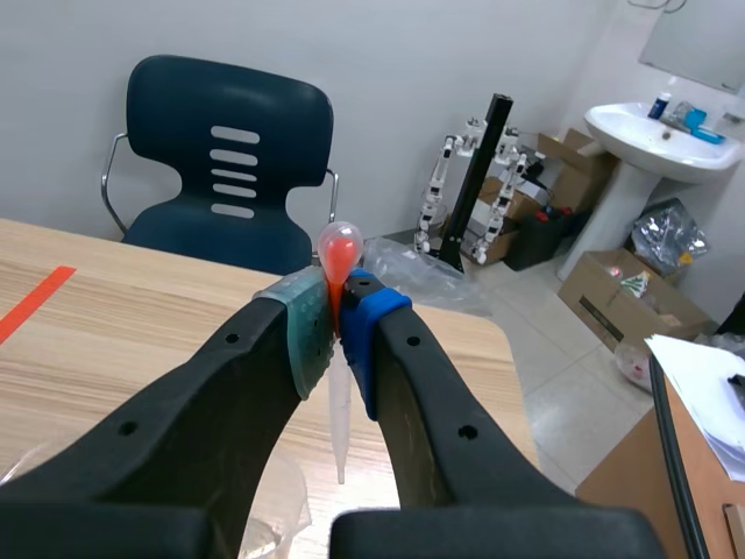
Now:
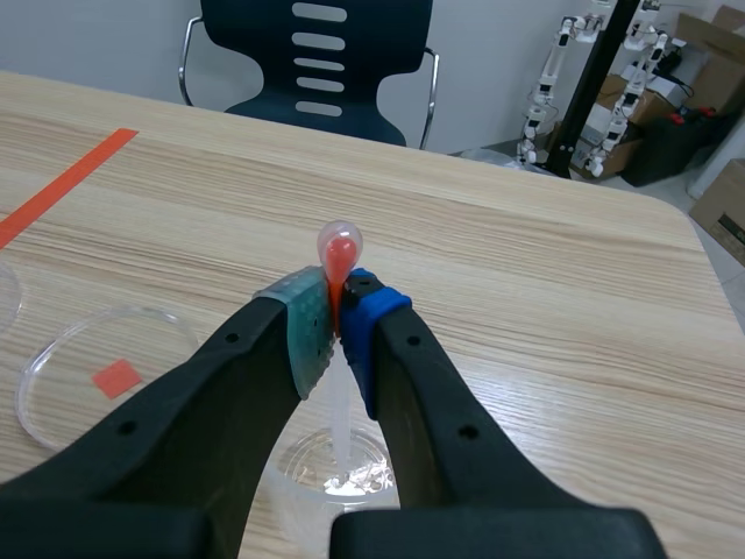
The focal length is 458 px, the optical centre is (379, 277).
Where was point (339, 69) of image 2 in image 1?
[252, 179]
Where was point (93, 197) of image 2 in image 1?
[39, 333]
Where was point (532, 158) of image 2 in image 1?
[427, 248]
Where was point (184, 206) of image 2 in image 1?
[119, 339]
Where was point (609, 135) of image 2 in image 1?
[489, 229]
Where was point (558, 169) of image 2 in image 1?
[449, 259]
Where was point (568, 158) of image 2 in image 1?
[458, 247]
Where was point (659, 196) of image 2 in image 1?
[534, 279]
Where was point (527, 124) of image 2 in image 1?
[422, 218]
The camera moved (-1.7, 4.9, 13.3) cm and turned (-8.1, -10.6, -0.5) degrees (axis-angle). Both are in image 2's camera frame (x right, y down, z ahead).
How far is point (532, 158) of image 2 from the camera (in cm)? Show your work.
Same point in image 1: (427, 248)
Lens distortion: small
Without the rotation = (427, 248) rotated by (8.1, 10.6, 0.5) degrees = (518, 180)
Disparity in y = 180 - 158 = 22 px
Pixels from centre = 180 - 277 = -97 px
Depth = (focal length * move down - pixels from centre * move ahead) / disparity = (458 * 4.9 - (-97) * 13.3) / 22 = (2244.2 - (-1290.1)) / 22 = 3534.3 / 22 = 160.7 cm
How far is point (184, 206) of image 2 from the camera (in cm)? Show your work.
Same point in image 1: (119, 339)
Lens distortion: small
Without the rotation = (119, 339) rotated by (8.1, 10.6, 0.5) degrees = (223, 270)
Disparity in y = 270 - 206 = 64 px
Pixels from centre = 270 - 277 = -7 px
Depth = (focal length * move down - pixels from centre * move ahead) / disparity = (458 * 4.9 - (-7) * 13.3) / 64 = (2244.2 - (-93.1)) / 64 = 2337.3 / 64 = 36.5 cm
